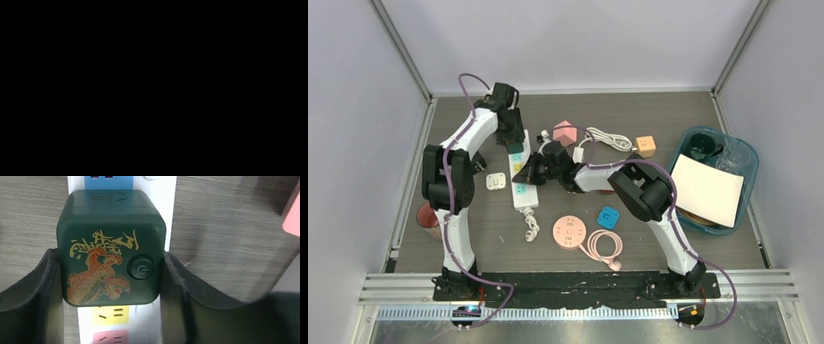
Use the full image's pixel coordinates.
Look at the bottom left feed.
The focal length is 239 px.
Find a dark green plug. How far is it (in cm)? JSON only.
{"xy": [109, 249], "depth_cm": 12.0}
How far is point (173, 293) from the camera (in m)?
0.105
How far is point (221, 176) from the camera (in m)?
0.207
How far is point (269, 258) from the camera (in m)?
0.249
